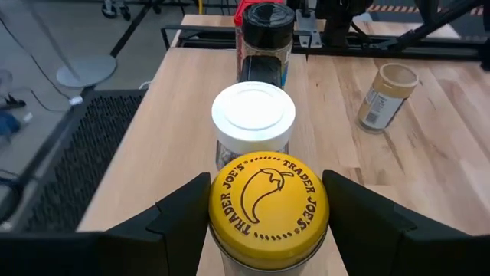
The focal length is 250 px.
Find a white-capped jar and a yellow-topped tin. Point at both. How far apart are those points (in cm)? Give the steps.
White-capped jar: pixel (253, 110), depth ≈ 13.2 cm
Yellow-topped tin: pixel (269, 202), depth ≈ 9.8 cm
Offset across the image ≈ 4.1 cm
Depth offset = 13.2 − 9.8 = 3.4 cm
Total distance = √(offset across the image² + depth offset²) = √(4.1² + 3.4²) = 5.3 cm
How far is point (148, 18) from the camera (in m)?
2.344
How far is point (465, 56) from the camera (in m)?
0.609
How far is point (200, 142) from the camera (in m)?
0.259
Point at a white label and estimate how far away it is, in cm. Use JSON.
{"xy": [385, 104], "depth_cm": 40.5}
